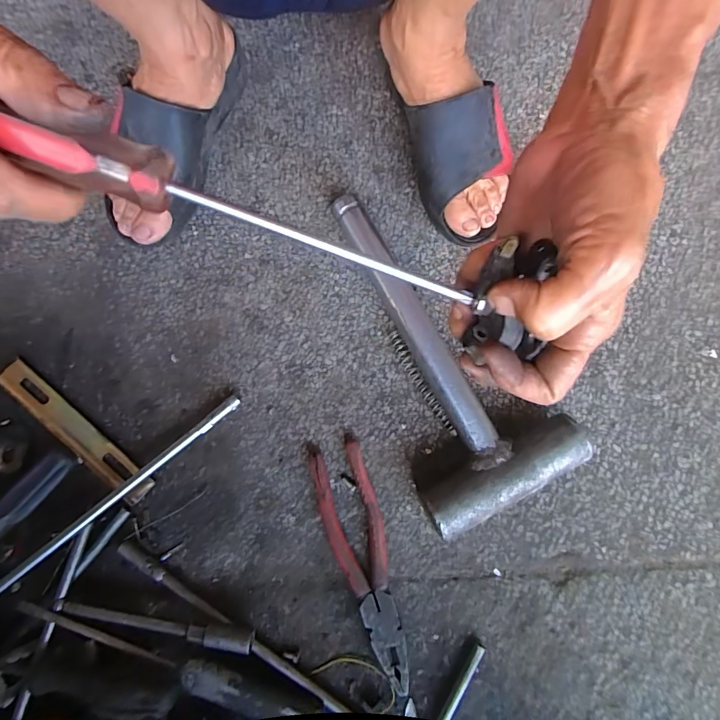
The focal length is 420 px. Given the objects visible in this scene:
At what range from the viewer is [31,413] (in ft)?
1.244

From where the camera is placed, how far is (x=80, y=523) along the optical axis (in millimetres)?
348

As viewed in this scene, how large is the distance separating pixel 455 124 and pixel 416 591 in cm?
40.6

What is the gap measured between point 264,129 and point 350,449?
1.136 ft

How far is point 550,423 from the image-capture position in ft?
1.161

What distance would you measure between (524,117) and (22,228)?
1.754 ft

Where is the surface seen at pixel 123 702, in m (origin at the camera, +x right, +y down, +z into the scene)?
(-0.168, 0.243, 0.297)

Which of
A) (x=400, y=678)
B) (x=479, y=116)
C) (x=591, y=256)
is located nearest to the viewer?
(x=591, y=256)

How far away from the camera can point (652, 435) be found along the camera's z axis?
0.384 m

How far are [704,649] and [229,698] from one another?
15.11 inches

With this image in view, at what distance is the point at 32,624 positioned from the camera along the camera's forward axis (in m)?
0.335

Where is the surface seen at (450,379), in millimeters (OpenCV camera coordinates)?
(79, 17, 365)

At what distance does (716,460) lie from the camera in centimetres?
38.1

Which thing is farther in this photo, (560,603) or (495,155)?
(495,155)

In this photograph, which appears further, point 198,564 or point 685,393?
point 685,393

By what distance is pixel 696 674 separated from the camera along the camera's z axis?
34.3 centimetres

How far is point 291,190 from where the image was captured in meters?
0.434

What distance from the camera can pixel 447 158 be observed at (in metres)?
0.381

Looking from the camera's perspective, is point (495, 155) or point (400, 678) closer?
point (400, 678)

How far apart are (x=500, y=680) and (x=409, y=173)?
0.471 m

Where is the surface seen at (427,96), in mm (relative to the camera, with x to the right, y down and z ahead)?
(59, -231, 368)

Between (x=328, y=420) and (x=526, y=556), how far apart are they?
0.209 metres

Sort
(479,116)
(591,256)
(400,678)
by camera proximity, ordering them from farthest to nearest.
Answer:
1. (479,116)
2. (400,678)
3. (591,256)
